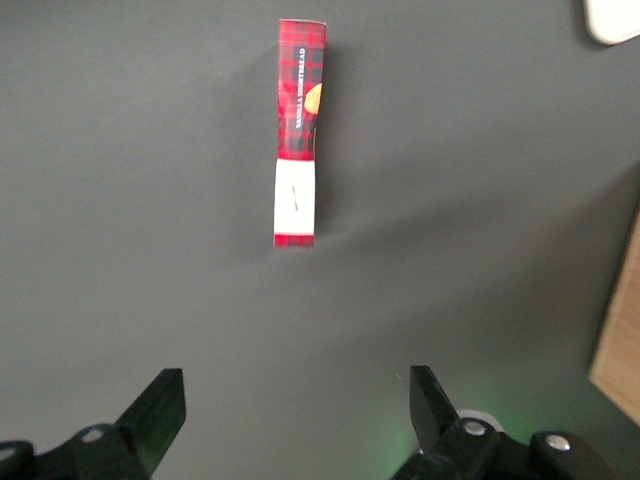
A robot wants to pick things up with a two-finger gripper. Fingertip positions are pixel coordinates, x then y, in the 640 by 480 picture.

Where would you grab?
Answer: [[269, 139], [324, 142]]

